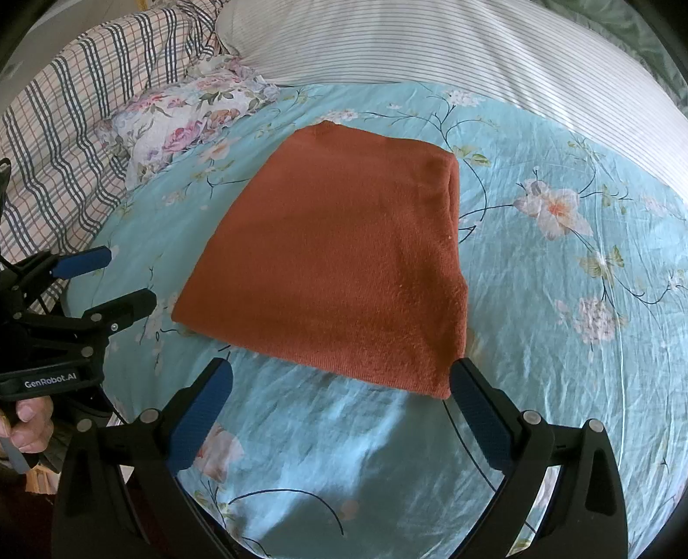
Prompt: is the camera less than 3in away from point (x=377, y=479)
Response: No

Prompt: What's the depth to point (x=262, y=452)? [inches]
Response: I'd say 6in.

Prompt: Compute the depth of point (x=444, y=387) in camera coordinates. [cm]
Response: Depth: 14cm.

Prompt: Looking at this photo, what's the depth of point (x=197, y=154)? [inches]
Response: I'd estimate 18in.

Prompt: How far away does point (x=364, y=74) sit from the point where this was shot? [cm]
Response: Looks like 45cm.

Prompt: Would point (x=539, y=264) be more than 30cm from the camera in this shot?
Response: No

